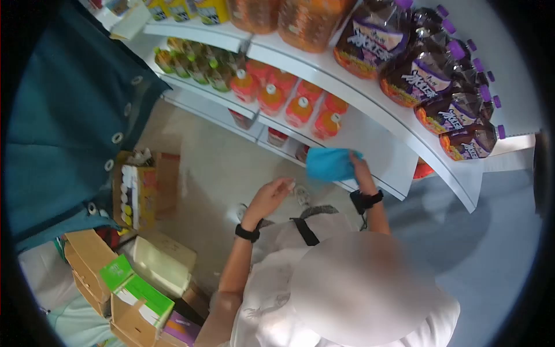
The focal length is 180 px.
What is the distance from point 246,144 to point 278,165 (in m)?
0.268

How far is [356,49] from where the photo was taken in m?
0.218

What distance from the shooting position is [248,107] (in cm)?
73.6

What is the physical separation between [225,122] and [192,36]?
88.0cm

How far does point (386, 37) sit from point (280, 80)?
52.3cm

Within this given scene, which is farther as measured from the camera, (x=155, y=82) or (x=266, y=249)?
(x=155, y=82)

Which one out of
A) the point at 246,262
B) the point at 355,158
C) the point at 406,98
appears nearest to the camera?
the point at 406,98

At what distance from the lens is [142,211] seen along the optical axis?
0.835 metres

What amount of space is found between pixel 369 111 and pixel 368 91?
4.2 centimetres

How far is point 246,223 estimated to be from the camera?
0.394m

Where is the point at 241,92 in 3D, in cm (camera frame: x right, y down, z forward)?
(-13.1, -31.0, 62.6)

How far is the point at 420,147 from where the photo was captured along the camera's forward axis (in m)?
0.311

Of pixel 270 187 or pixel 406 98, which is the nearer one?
pixel 406 98

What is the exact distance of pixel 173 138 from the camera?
1.193 metres

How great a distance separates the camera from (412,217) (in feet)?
2.588

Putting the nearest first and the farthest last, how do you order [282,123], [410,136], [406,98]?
[406,98] → [410,136] → [282,123]

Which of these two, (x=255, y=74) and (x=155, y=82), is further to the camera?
(x=155, y=82)

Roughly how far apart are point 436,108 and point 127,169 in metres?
1.358

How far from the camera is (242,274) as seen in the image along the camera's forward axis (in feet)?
1.204

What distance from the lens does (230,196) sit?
1.323 m

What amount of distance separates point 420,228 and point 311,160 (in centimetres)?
85.3

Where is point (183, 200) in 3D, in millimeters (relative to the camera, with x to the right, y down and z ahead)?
(-769, 230, 1333)

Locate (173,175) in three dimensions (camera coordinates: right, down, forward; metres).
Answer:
(-0.779, 0.019, 1.209)
